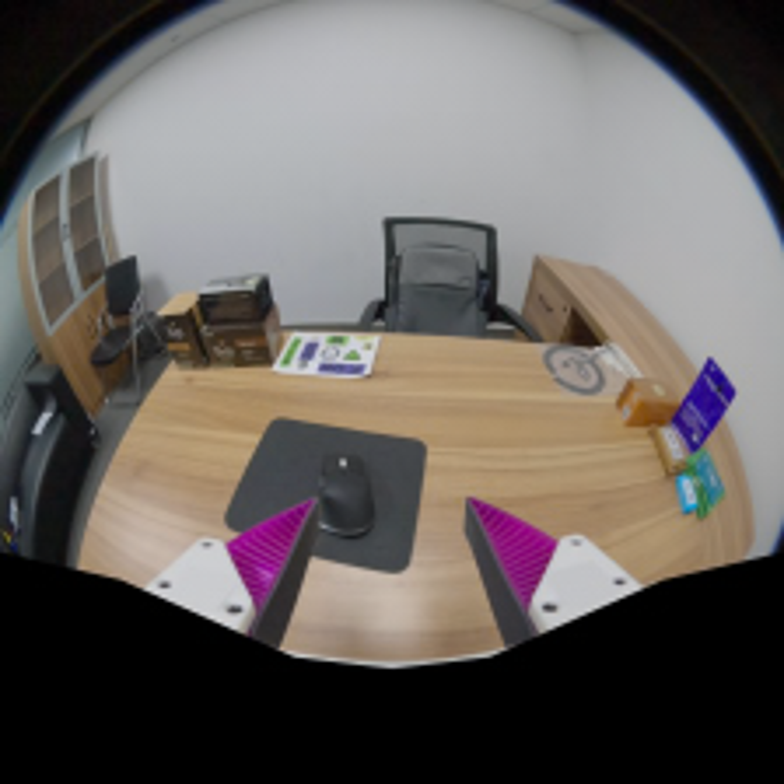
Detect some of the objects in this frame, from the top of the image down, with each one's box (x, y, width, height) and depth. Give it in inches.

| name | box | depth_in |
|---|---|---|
| black mesh office chair | [360, 217, 182, 126] | 37.1 |
| black box | [200, 273, 73, 53] | 18.8 |
| brown cardboard box | [158, 290, 52, 78] | 19.1 |
| brown cardboard box | [200, 304, 80, 64] | 21.4 |
| brown cardboard box | [616, 378, 63, 49] | 17.0 |
| black mouse pad | [224, 420, 203, 154] | 16.4 |
| black computer mouse | [318, 455, 56, 81] | 14.1 |

